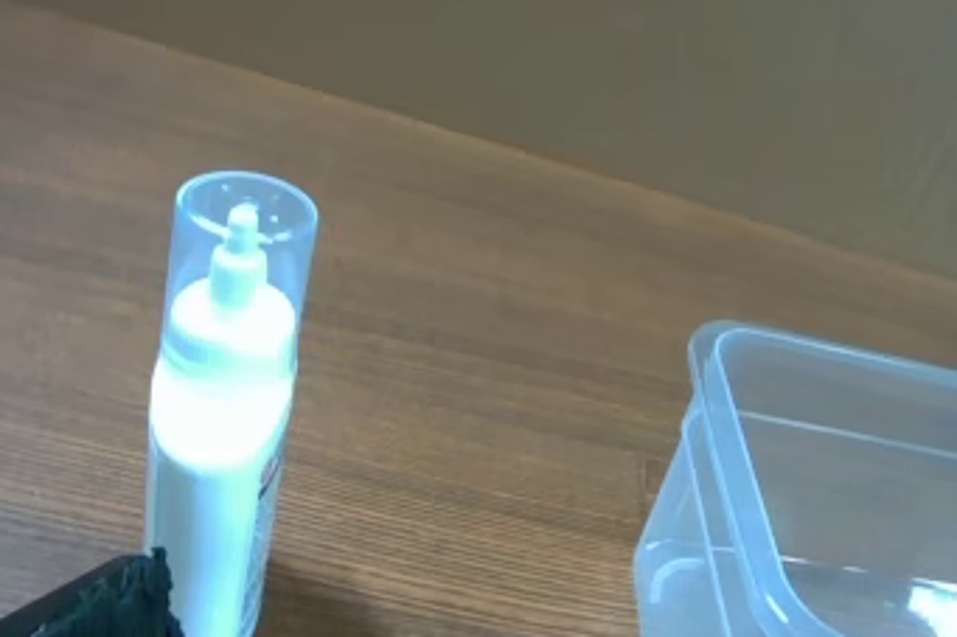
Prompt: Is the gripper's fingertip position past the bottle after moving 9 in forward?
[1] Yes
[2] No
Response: [1]

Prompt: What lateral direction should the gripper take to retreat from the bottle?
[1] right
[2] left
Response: [1]

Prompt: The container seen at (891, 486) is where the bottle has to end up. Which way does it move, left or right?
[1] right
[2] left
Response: [1]

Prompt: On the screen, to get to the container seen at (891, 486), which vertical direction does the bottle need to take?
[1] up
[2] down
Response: [2]

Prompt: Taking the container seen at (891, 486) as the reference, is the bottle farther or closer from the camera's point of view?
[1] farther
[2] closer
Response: [2]

